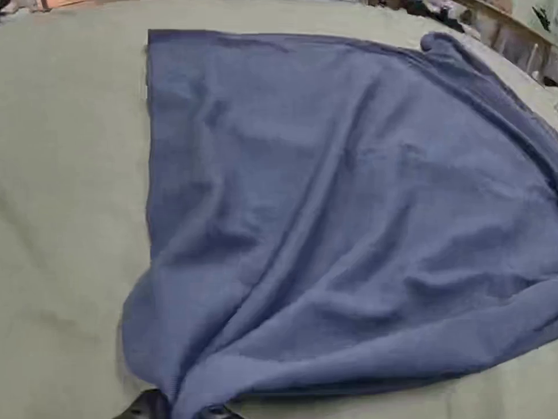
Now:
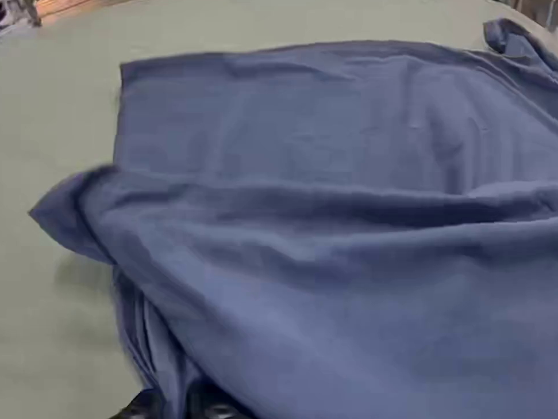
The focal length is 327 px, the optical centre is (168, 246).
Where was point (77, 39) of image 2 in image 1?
[100, 19]
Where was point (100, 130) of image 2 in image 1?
[131, 64]
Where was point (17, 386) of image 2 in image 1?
[81, 160]
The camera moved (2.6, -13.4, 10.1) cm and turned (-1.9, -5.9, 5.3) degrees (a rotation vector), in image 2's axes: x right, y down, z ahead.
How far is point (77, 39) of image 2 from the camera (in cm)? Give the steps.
In image 1: (100, 19)
Lens distortion: too large to triangulate
Depth by eye ≈ 47.2 cm
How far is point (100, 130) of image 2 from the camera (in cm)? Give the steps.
In image 1: (131, 64)
Lens distortion: too large to triangulate
Depth by eye ≈ 24.7 cm
